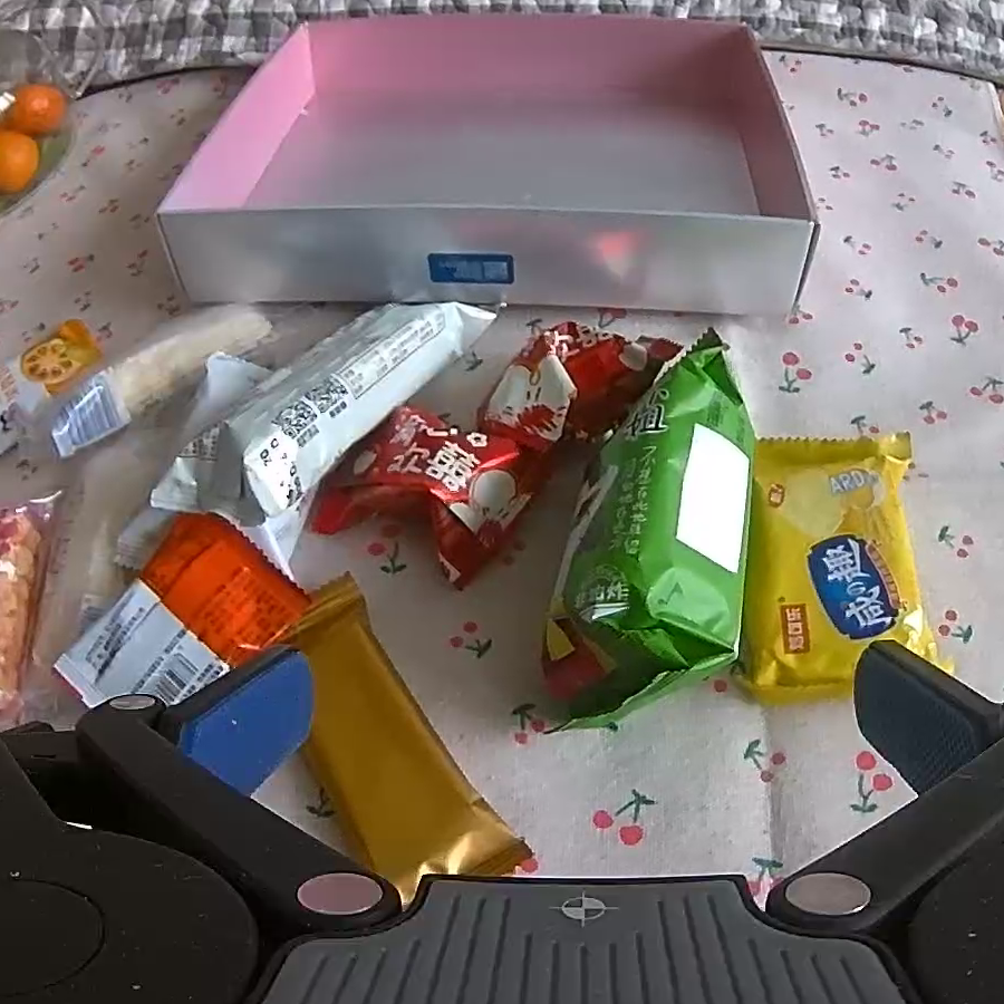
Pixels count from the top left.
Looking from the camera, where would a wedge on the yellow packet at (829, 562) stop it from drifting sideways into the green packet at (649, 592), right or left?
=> Left
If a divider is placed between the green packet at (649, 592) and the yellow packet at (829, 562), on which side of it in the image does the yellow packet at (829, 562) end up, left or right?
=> Right
